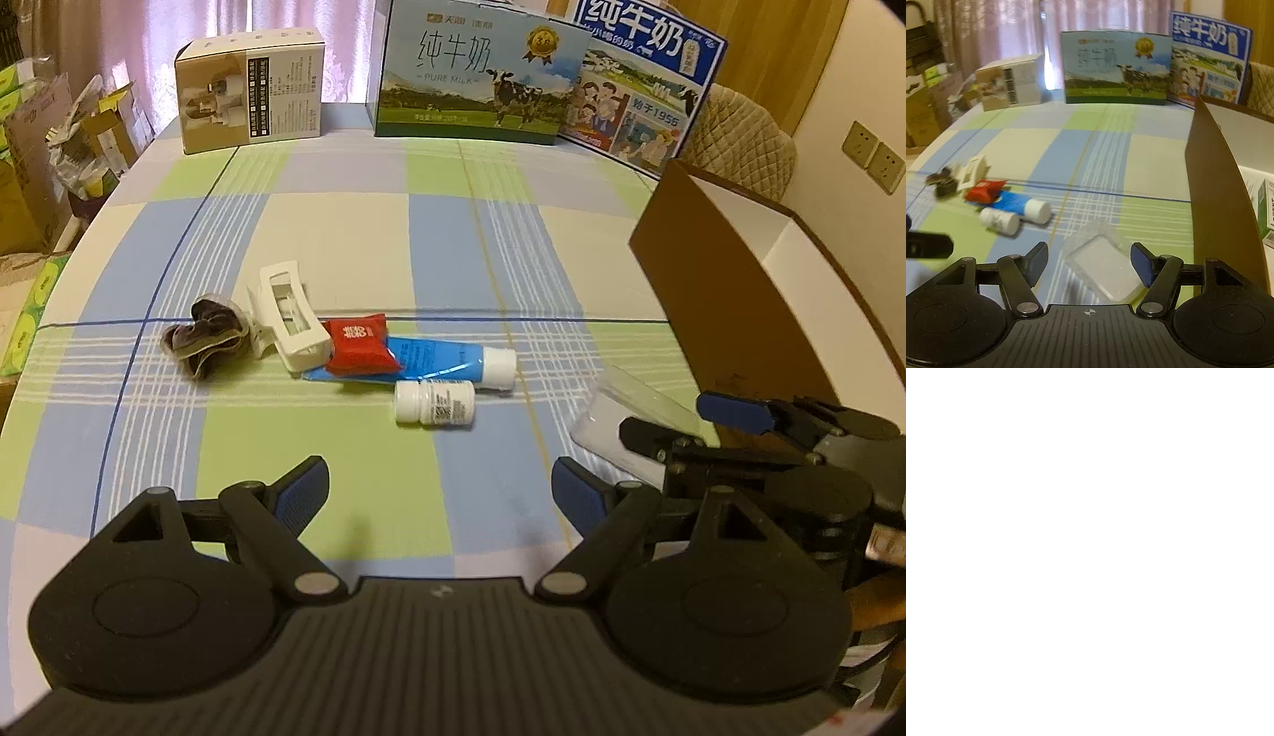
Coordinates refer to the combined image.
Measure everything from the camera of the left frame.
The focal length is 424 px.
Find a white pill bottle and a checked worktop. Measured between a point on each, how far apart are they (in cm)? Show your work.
White pill bottle: pixel (435, 403), depth: about 25.0 cm
Checked worktop: pixel (397, 238), depth: about 37.4 cm
Gap in the image plane: about 14.1 cm
Depth gap = 37.4 - 25.0 = 12.4 cm
Straight-line distance = sqrt(gap in the image plane^2 + depth gap^2) = sqrt(14.1^2 + 12.4^2) = 18.8 cm
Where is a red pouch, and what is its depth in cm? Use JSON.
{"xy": [360, 346], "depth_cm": 25.6}
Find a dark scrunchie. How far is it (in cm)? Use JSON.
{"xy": [207, 334], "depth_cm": 22.8}
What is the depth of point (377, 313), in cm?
30.2
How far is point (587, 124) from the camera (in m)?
0.573
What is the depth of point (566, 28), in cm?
41.3
